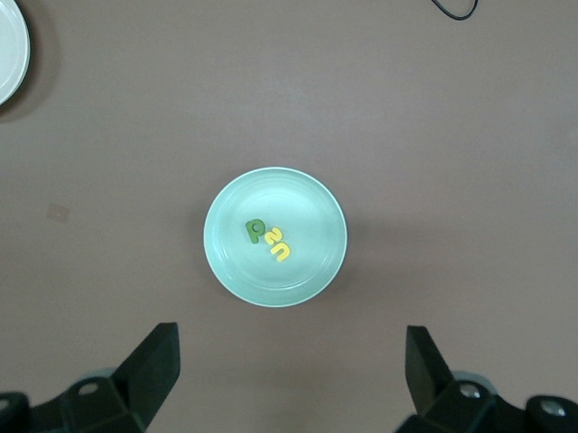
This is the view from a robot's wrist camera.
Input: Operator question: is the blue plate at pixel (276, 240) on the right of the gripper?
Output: no
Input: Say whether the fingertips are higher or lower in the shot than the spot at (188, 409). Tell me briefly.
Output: The fingertips are higher in the shot.
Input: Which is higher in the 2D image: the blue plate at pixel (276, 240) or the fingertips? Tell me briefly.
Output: The blue plate at pixel (276, 240) is higher in the 2D image.
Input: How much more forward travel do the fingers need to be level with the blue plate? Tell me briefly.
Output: Roughly 39.0 cm.
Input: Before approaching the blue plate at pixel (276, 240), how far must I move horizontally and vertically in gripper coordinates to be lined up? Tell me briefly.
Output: You'd move 5.2 cm left and 5.2 cm down.
